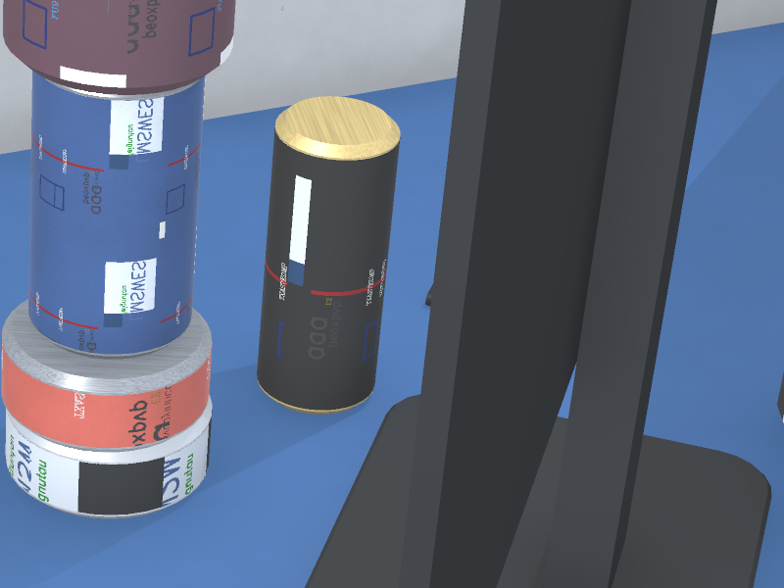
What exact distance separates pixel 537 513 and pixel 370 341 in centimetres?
11.3

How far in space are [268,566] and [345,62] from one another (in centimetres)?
43.1

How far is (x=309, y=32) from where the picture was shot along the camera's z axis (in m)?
1.325

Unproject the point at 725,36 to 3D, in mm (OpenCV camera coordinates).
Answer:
(200, -154, 1473)

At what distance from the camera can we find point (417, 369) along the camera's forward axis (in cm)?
112.4

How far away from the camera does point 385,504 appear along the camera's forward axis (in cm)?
101.5

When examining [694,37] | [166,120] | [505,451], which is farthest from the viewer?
[166,120]

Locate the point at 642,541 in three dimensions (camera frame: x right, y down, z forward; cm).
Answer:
(10.3, 10.1, 100.8)

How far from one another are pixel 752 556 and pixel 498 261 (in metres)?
0.405

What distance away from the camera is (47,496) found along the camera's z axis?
100.1 cm

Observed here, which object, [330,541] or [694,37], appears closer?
[694,37]

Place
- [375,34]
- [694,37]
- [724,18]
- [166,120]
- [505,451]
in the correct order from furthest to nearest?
[724,18]
[375,34]
[166,120]
[694,37]
[505,451]

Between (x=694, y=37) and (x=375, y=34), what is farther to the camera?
(x=375, y=34)

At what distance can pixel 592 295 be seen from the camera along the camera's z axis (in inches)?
35.13

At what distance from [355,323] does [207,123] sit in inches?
11.28

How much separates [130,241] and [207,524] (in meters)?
0.132

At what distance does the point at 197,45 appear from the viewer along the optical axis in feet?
2.974

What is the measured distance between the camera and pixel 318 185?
1023 millimetres

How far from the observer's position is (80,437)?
0.976 meters

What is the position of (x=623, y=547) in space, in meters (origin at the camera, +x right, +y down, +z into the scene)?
(0.095, 0.103, 1.004)

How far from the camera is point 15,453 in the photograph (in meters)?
1.008

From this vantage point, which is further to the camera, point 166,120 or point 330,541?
point 330,541

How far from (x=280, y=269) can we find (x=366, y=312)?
0.042 m
